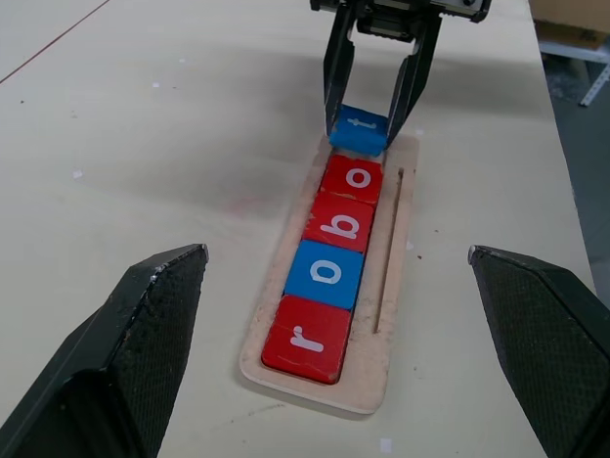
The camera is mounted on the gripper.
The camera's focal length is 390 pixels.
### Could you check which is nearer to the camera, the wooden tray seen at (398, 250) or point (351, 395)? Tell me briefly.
Pretty sure it's point (351, 395).

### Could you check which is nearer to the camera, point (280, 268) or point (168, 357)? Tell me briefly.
Pretty sure it's point (168, 357).

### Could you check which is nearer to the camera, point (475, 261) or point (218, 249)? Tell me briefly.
Pretty sure it's point (475, 261).

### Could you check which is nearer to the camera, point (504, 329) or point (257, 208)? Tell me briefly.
Pretty sure it's point (504, 329).

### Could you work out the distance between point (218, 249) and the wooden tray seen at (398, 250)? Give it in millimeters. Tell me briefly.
Best guess: 82mm.

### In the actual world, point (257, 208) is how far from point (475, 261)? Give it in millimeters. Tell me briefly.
Estimated: 112mm.

